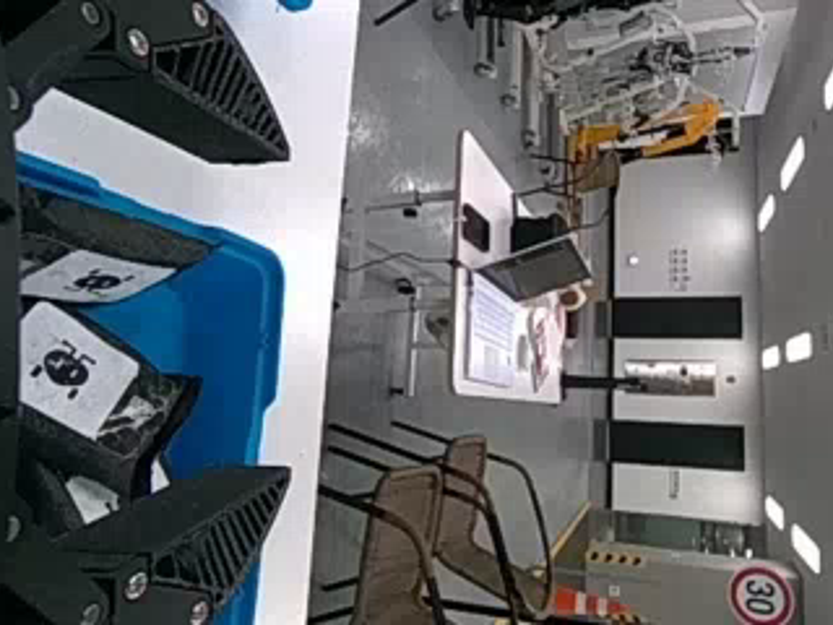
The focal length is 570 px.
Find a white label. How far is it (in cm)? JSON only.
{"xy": [79, 373], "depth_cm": 32.8}
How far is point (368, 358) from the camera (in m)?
2.226
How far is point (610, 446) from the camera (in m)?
8.999
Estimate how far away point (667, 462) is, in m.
8.783
